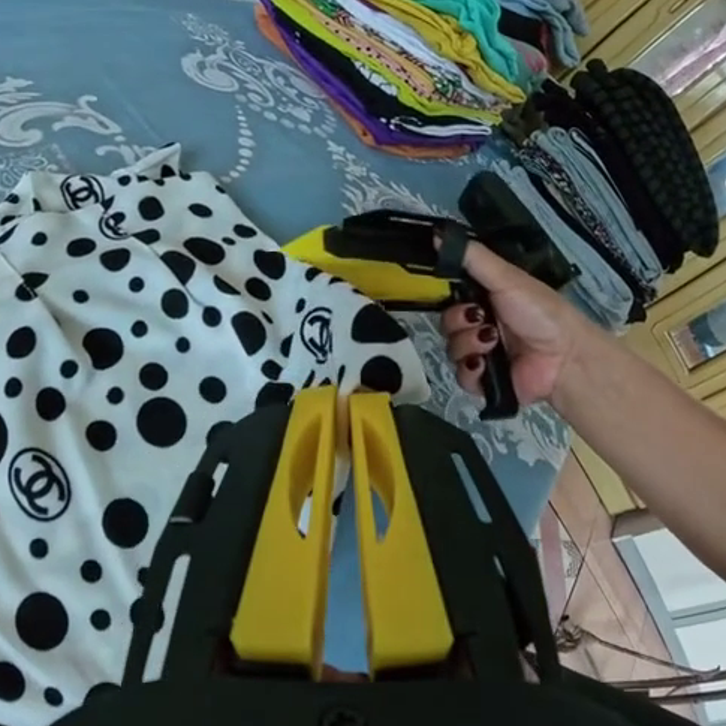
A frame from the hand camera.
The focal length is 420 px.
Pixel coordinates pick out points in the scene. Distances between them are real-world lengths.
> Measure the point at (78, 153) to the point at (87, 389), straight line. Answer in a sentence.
My estimate is 255 mm.
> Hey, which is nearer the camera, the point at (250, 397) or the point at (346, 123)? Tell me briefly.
Should be the point at (250, 397).
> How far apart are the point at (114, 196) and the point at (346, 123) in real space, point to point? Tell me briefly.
Just about 463 mm.
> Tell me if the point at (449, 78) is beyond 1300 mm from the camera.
no
